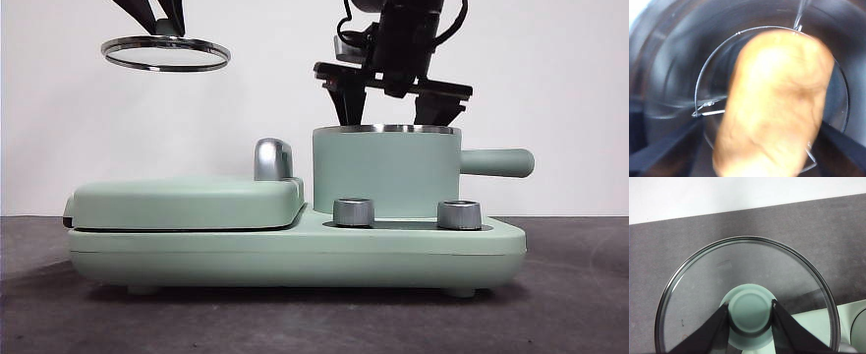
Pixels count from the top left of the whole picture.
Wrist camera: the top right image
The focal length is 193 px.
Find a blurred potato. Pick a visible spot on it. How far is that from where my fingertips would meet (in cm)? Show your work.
Where the fingertips would meet: pixel (756, 120), depth ≈ 12.3 cm
Blurred potato: pixel (772, 103), depth ≈ 9.1 cm
Ahead = object depth − fingertip depth = 9.1 − 12.3 = -3.2 cm
Right of the fingertips ≈ 0.7 cm
Down from the fingertips ≈ -1.5 cm
Distance = √(ahead² + right² + down²) = √((-3.2)² + 0.7² + (-1.5)²) = 3.6 cm
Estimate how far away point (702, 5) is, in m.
0.139
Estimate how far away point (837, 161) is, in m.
0.085
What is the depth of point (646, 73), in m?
0.131
